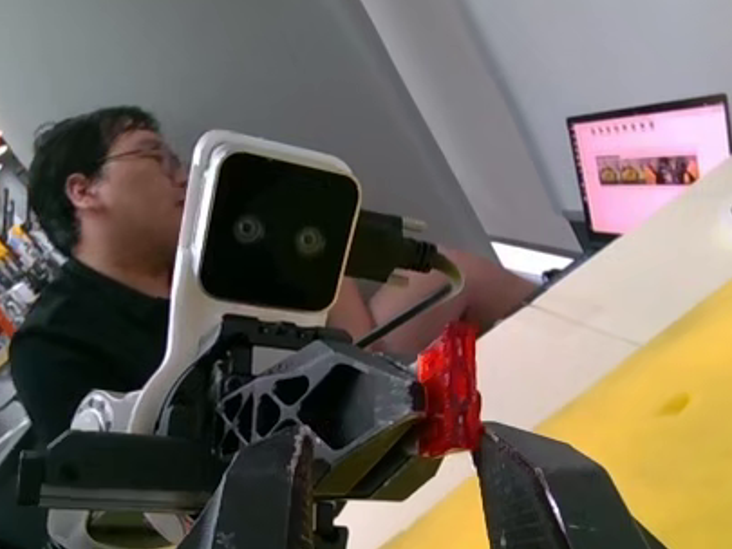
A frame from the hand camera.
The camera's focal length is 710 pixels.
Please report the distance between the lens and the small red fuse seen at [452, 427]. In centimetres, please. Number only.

10.0

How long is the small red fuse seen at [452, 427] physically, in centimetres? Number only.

1.8

